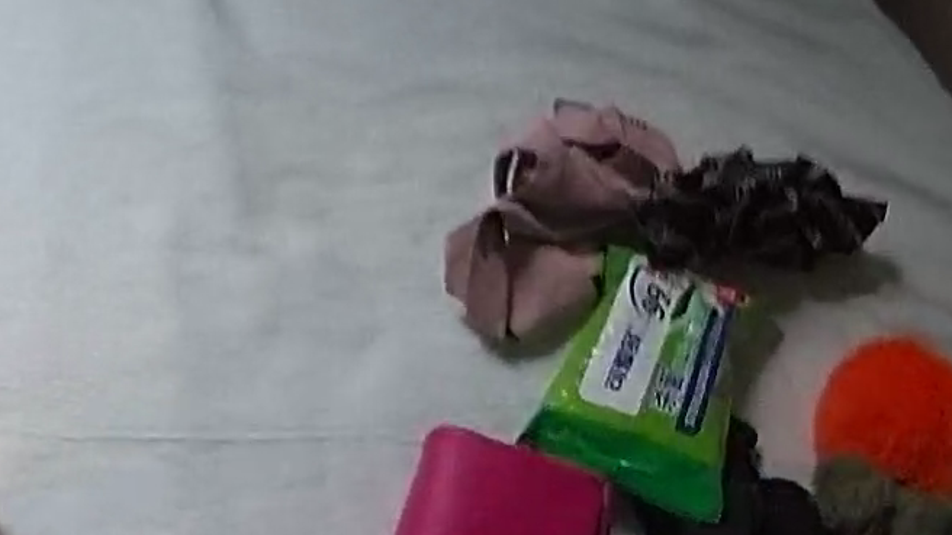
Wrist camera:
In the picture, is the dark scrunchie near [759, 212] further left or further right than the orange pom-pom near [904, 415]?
Left.

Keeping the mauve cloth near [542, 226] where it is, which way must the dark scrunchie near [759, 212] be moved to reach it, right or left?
Left.

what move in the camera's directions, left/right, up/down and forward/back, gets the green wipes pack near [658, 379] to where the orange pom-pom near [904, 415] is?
Right 96 mm, down 14 mm, back 16 mm.

